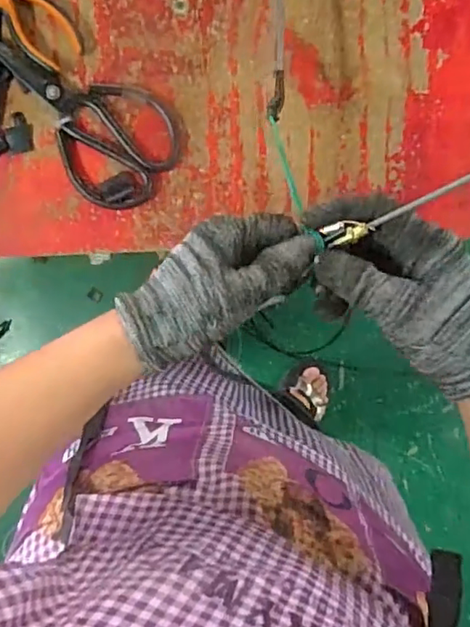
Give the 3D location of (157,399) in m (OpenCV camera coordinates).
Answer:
(-0.078, 0.085, 0.576)

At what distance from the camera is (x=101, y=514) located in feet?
1.230

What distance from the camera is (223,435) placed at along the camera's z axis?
1.622ft

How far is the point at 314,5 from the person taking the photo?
51.6cm

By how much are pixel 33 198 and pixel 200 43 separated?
8.62 inches

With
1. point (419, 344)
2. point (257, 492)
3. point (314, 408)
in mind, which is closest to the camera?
point (419, 344)

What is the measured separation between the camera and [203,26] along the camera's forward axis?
1.716 ft

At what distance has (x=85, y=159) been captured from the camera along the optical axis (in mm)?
537

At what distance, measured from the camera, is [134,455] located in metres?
0.474

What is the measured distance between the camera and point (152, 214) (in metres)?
0.545

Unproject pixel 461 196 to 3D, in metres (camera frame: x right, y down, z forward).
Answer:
(0.213, -0.111, 0.537)

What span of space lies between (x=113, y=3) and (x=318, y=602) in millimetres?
520

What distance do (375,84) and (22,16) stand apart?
339mm

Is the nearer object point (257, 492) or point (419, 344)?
point (419, 344)

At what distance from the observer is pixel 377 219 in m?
0.308

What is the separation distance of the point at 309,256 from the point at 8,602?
0.219 meters

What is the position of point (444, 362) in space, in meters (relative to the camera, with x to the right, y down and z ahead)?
(0.109, 0.025, 0.300)

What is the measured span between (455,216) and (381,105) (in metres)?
0.125

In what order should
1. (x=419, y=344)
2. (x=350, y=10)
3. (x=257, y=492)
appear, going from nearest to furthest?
(x=419, y=344) → (x=257, y=492) → (x=350, y=10)

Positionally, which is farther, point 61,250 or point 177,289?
point 61,250

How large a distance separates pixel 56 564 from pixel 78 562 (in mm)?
12

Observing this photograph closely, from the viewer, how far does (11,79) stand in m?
0.530

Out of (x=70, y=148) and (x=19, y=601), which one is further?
(x=70, y=148)
